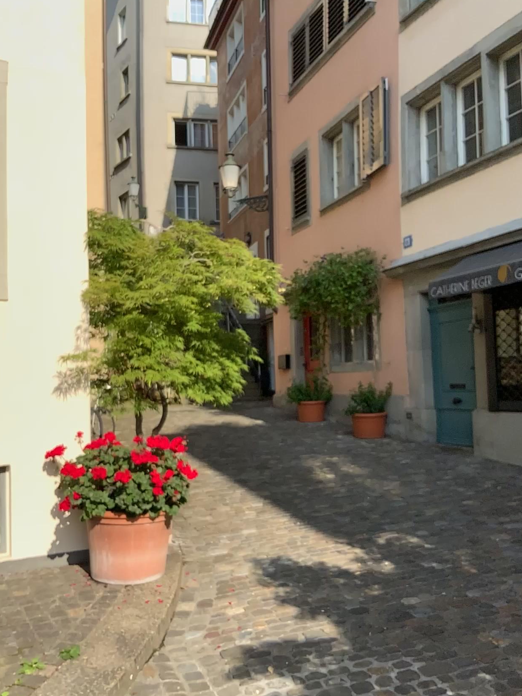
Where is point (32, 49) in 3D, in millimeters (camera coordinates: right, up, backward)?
(-1481, 1932, -4474)

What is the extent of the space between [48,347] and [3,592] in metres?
1.51

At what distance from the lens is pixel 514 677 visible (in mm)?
2844

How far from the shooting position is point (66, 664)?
113 inches

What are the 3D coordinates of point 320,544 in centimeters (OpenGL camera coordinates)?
(43, -141, -488)

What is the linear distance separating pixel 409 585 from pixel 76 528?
2.13 meters

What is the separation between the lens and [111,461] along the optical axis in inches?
159

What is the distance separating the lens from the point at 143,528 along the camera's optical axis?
3960mm

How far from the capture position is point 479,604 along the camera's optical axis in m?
3.62

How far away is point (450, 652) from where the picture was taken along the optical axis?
308 centimetres

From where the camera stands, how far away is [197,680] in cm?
293

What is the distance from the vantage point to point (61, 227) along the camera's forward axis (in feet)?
14.7

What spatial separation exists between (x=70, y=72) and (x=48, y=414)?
89.0 inches

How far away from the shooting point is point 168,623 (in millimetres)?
3503

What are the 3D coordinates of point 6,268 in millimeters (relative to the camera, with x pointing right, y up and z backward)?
(-1596, 499, -4322)

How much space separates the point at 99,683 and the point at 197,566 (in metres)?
1.75

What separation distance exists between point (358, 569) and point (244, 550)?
898 mm
